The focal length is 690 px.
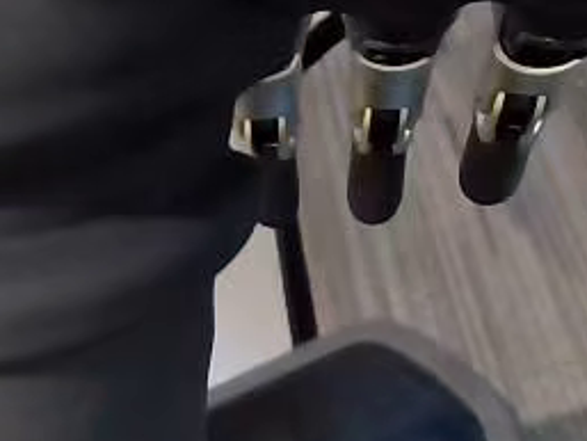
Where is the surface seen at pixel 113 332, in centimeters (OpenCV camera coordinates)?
(-1.4, 0.8, 5.1)

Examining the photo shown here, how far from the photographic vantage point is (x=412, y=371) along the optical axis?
259 millimetres

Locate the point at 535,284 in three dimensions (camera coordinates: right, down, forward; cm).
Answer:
(23.0, 6.2, 66.0)

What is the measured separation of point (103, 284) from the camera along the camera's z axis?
0.05 m

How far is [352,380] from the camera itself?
29.1 centimetres

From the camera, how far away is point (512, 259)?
689mm

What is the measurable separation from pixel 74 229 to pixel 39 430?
1.7 cm

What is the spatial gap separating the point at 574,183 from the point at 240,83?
68.6 cm

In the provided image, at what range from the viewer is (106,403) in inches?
2.08

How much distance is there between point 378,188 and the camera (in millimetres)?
181

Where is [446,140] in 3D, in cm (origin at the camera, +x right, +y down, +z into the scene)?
(17.5, -8.8, 82.7)

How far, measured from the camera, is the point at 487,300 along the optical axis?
0.69 m

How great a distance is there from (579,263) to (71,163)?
0.66m

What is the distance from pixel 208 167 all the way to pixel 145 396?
0.064 ft

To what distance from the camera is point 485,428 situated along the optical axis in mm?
216

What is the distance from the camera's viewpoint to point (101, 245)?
0.161 ft
